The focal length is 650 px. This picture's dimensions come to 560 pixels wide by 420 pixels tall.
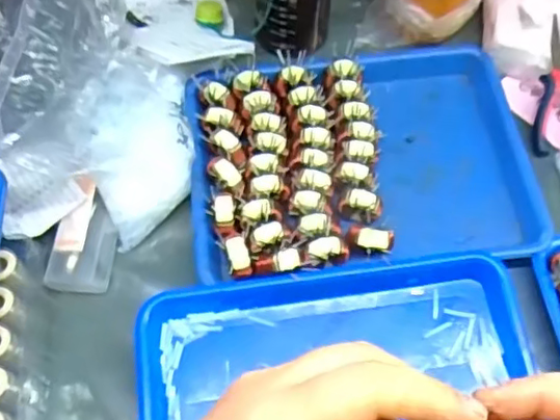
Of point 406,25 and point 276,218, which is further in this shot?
point 406,25

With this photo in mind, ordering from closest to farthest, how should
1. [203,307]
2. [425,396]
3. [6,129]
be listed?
[425,396]
[6,129]
[203,307]

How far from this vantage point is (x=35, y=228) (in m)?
0.591

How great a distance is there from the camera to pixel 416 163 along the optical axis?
2.150 feet

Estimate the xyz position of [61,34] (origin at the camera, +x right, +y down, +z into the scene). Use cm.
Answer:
(-17.1, -13.7, 51.4)

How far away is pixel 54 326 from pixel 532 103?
527 mm

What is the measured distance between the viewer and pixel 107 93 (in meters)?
0.629

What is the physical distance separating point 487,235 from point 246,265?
23.6 cm

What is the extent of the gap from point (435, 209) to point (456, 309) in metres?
0.104

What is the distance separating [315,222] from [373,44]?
245 mm

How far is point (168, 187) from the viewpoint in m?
0.609

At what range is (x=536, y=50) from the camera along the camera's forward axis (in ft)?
2.194

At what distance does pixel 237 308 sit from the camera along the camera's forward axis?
22.82 inches

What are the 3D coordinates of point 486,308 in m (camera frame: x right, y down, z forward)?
(0.188, 0.089, 0.579)

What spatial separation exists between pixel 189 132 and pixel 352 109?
0.161 metres

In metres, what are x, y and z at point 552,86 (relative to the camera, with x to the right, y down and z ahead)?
(0.284, -0.129, 0.663)

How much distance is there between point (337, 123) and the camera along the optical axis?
25.52 inches

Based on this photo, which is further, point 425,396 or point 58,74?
point 58,74

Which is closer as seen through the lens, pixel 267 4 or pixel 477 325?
pixel 477 325

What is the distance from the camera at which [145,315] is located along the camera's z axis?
0.559 metres

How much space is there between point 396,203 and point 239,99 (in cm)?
18.9

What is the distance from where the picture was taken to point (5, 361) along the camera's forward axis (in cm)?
52.3

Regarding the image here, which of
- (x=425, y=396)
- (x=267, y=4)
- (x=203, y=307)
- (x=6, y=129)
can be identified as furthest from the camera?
(x=267, y=4)
